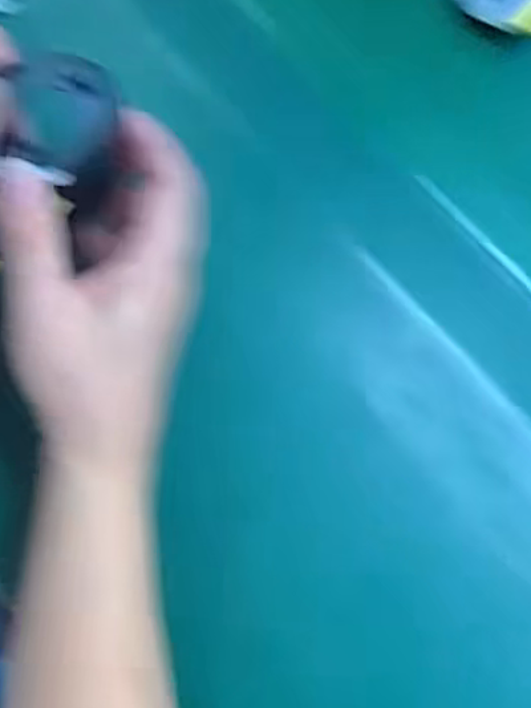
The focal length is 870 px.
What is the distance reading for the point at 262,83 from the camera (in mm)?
497

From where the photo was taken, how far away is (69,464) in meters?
0.37

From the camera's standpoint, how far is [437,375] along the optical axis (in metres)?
0.45

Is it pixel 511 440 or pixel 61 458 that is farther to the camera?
pixel 511 440

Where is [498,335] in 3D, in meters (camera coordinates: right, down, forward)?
(0.125, -0.011, 0.464)

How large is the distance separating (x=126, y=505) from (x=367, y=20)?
314 mm

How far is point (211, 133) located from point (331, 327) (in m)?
0.13

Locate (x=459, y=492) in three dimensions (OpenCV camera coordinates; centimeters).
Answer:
(9.6, 6.7, 43.6)

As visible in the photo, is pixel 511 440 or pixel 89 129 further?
pixel 511 440

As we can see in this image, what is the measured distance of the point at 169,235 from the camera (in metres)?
0.37

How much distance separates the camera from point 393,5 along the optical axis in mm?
498

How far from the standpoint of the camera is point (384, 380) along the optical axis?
0.45 m

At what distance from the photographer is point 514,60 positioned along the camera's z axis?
1.590 feet

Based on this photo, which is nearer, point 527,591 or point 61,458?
point 61,458

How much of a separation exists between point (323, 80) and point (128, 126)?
167mm

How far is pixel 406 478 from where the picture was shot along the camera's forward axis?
43.4 centimetres

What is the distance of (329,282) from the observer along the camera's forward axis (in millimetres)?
463

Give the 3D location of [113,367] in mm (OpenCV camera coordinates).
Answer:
(-64, 5, 365)

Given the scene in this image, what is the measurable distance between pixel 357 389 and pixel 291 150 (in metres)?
0.14

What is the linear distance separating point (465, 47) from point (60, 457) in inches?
12.62

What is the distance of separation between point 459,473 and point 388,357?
2.65 inches
